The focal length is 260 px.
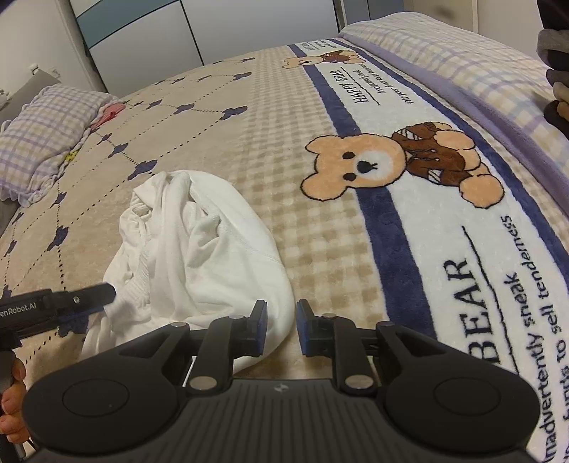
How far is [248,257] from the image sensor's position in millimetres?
173

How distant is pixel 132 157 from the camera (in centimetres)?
47.5

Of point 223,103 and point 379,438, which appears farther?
point 223,103

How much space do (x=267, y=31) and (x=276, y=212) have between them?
153.0cm

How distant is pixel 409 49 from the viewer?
474mm

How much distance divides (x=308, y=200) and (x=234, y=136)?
8.35 inches

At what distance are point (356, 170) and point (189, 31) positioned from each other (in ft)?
5.33

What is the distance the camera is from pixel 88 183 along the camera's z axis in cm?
46.3

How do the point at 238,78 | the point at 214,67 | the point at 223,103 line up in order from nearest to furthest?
the point at 223,103
the point at 238,78
the point at 214,67

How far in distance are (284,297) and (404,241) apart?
0.12 meters

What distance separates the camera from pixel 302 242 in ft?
0.77

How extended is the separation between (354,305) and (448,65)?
19.90 inches

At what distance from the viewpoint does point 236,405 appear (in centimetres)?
5.0

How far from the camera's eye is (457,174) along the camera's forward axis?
0.24 meters

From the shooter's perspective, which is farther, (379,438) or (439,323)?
(439,323)

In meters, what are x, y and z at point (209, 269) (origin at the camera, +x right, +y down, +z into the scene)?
(-0.045, 0.017, 0.163)

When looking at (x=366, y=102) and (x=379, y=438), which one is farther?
(x=366, y=102)

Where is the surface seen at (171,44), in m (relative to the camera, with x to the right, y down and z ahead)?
(-0.680, -1.232, 1.211)

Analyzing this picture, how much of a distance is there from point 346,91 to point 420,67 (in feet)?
0.67

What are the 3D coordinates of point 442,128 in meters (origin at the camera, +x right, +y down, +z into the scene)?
(0.229, -0.160, 0.297)

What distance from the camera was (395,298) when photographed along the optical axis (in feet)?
0.60

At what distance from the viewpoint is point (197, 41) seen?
1.22m

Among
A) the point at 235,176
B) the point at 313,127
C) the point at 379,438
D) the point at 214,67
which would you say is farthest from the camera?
the point at 214,67
